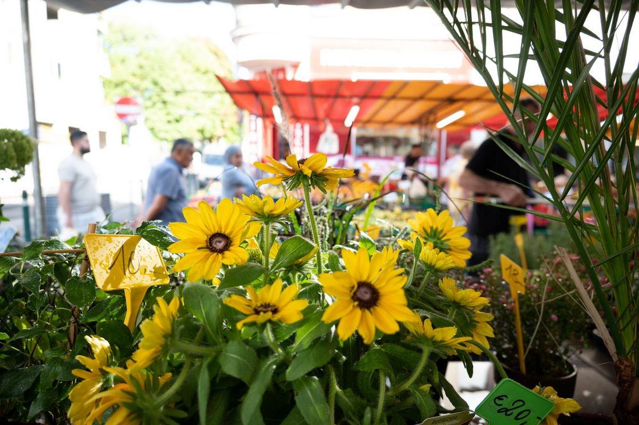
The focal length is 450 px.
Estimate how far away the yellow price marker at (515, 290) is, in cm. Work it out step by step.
Edges: (507, 256), (524, 374)
True size across the line of sight ≈ 24.6 cm
Size in the image = √((524 - 507)² + (374 - 256)²) = 119 px
Depth = focal length × true size / size in the image = 450 × 24.6 / 119 = 93.0 cm
